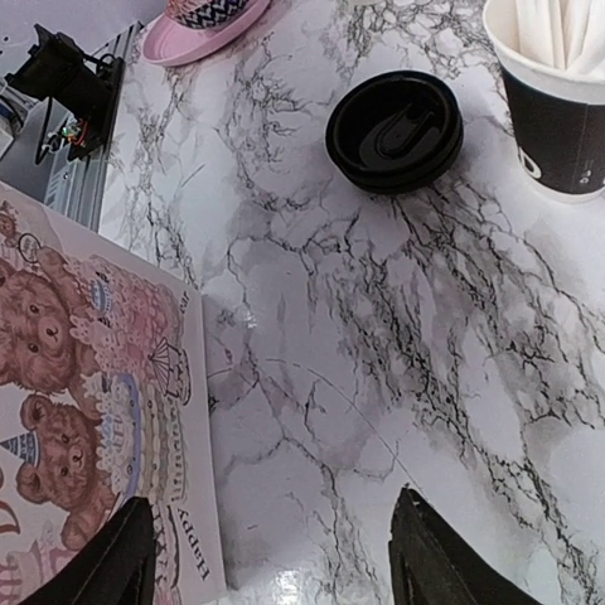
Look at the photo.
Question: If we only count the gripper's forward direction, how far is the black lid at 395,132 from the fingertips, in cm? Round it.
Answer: 22

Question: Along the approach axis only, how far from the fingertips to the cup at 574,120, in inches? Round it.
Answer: 4

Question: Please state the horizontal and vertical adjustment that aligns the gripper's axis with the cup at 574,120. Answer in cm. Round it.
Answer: right 13 / up 9

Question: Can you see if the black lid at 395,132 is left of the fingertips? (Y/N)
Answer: N.

